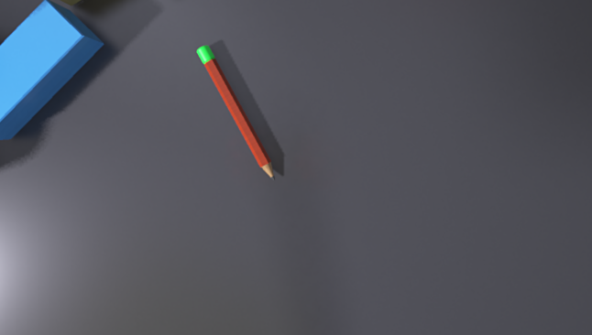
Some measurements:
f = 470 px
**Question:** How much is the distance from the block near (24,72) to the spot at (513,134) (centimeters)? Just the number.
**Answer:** 40.1

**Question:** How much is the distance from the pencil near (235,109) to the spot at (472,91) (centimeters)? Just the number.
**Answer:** 20.4

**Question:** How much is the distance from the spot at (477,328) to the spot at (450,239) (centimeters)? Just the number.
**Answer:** 8.8

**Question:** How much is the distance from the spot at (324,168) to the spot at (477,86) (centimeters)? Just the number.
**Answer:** 15.1

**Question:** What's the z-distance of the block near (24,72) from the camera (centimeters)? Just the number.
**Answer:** 35.6

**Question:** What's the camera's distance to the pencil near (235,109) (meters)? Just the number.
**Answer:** 0.390

